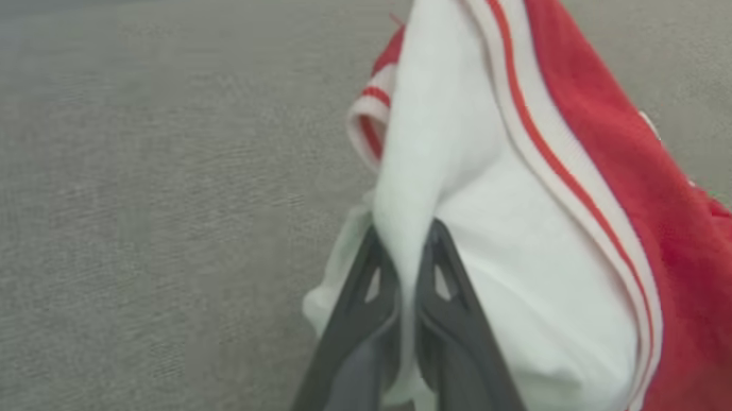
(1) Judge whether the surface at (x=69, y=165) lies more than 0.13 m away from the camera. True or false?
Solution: true
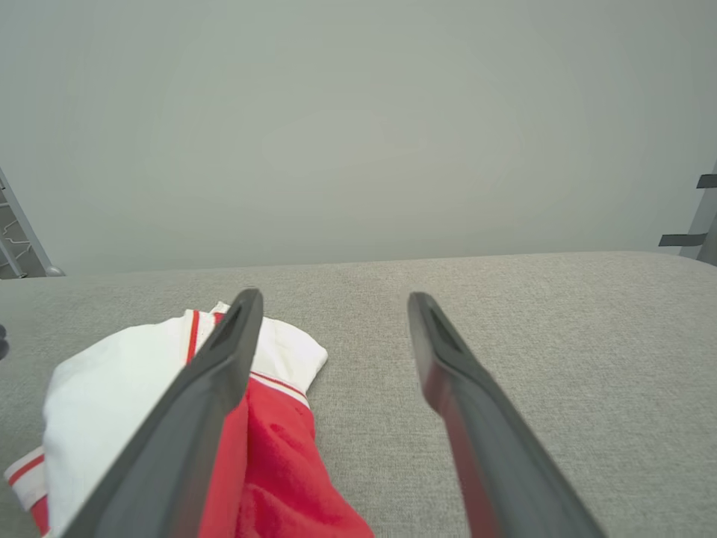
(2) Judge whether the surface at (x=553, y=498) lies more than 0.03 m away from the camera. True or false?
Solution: true
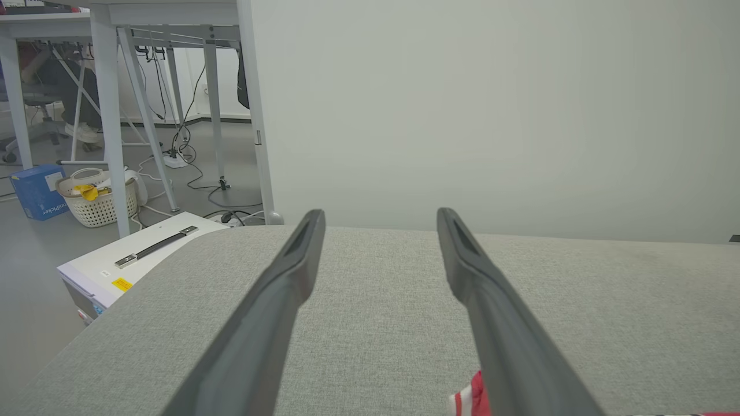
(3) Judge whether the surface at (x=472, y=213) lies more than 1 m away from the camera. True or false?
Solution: false
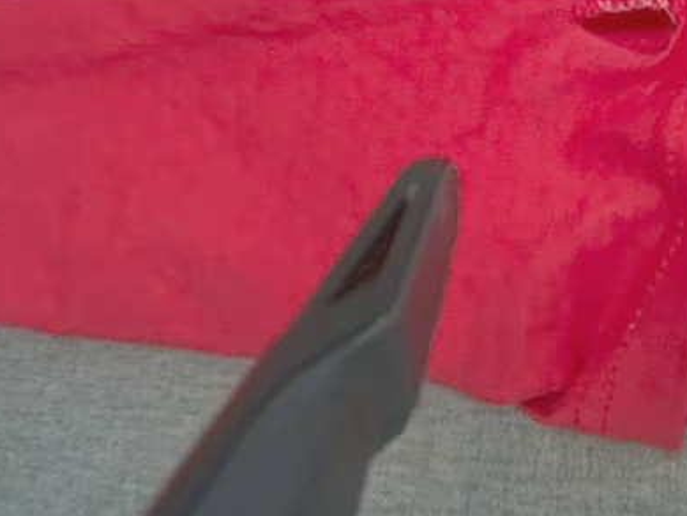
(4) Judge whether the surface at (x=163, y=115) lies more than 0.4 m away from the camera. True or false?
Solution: false
